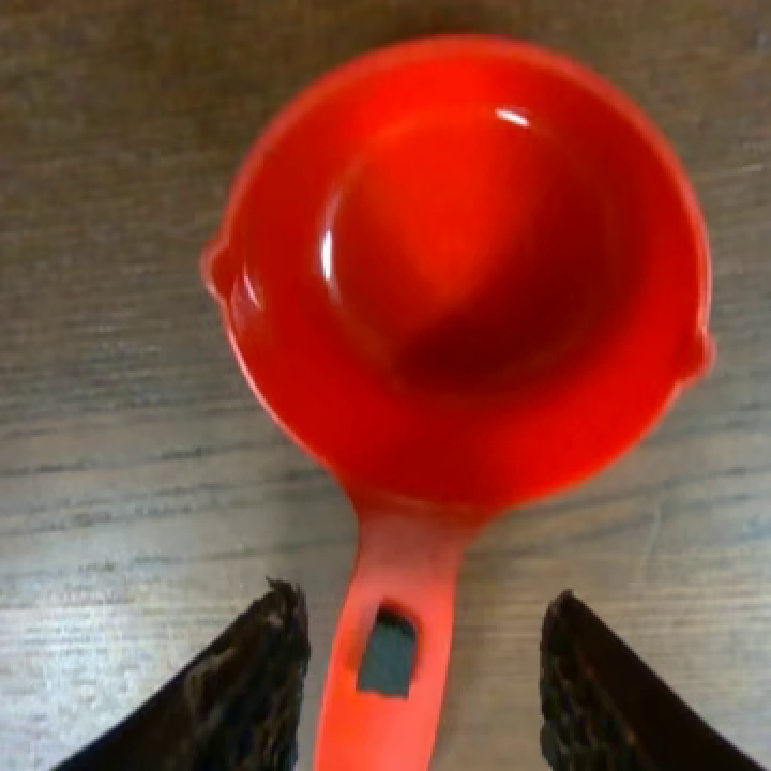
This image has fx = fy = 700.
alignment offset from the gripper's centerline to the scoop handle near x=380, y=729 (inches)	0.3 left, 1.4 down
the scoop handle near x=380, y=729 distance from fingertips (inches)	1.5
